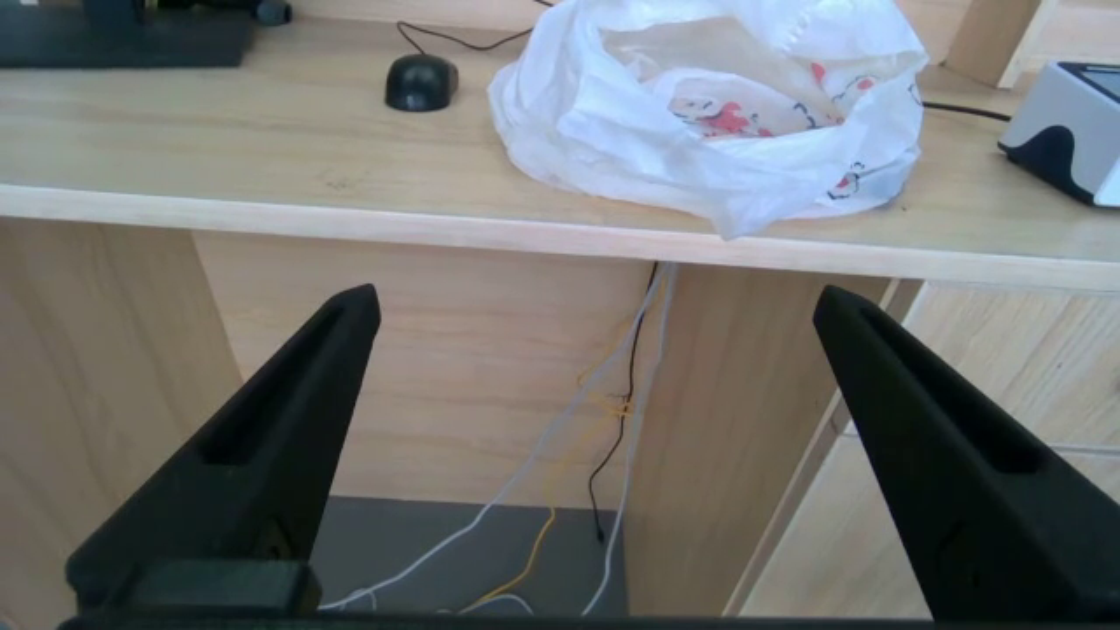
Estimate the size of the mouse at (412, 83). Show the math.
True size: about 5.6 cm
Edges: (387, 83), (457, 83)
Apparent size = 457 - 387 = 70 px
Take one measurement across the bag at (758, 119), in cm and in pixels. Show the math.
True size: about 27.1 cm
Edges: (494, 119), (921, 119)
Apparent size = 921 - 494 = 427 px
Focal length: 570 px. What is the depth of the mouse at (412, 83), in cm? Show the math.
Distance from the camera = focal length * true size / apparent size = 570 * 5.6 / 70 = 45.6 cm
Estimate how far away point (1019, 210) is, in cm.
36.2
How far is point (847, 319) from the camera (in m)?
0.118
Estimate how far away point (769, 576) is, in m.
0.530
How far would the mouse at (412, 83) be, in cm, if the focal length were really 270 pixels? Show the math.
Distance from the camera = focal length * true size / apparent size = 270 * 5.6 / 70 = 21.6 cm
